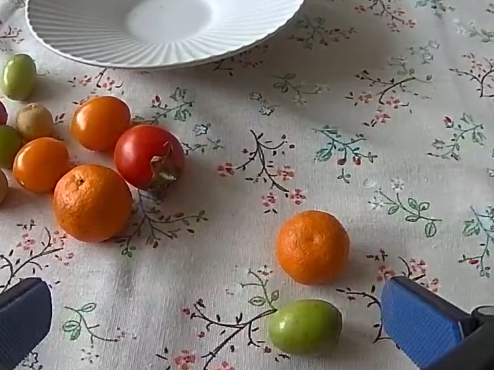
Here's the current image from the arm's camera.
Looking through the camera, which side of the glossy green tomato at <1, 144> does the oval matte green fruit at <306, 326> sit on, right or left?
A: left
B: right
B
Suppose a fan blew on the glossy green tomato at <1, 144> from the side that faces away from the centre of the picture. Which way would it get pushed, right or left?
A: left
B: right
B
After mirroring the image top-to-bottom, which would appear higher, the glossy green tomato at <1, 144> or the oval matte green fruit at <306, 326>?
A: the oval matte green fruit
B: the glossy green tomato
A
